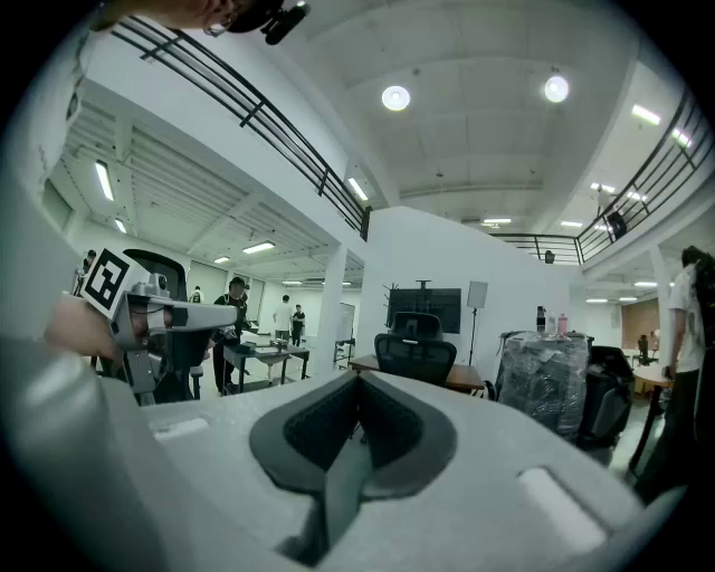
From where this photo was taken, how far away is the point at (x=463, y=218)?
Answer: 6.42 m
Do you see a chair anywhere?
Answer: yes
